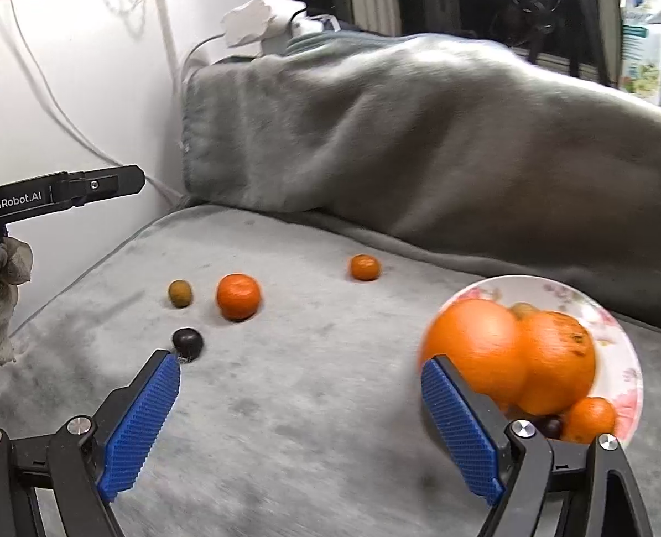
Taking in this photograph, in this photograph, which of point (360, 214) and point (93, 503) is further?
point (360, 214)

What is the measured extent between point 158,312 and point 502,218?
339 millimetres

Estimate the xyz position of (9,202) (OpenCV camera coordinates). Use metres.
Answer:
(-0.152, -0.032, 0.106)

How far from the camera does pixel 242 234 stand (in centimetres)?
39.8

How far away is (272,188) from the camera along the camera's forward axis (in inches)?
15.49

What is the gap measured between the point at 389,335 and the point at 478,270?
124 millimetres

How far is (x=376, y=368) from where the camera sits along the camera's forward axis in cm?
24.5

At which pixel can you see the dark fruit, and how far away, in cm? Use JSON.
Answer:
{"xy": [188, 343], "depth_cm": 25.4}

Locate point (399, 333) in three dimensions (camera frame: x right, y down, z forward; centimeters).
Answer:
(5.6, 5.2, 26.8)

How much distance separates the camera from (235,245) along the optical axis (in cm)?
38.4

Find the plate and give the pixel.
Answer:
[624, 352]

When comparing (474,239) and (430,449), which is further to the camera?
(474,239)

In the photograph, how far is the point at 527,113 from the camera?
21.5 cm

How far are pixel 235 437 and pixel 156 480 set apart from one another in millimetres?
64

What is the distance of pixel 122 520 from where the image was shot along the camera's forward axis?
0.14m

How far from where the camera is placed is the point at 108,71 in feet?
1.02

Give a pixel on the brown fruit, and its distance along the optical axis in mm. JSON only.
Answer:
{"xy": [180, 293], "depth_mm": 303}

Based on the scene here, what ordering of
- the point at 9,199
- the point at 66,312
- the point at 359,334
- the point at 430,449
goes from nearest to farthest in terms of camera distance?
the point at 9,199 < the point at 430,449 < the point at 359,334 < the point at 66,312

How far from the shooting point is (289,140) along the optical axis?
1.146 ft

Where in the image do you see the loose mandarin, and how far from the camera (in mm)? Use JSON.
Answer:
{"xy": [239, 296], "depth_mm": 284}

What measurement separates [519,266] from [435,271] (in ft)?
0.29
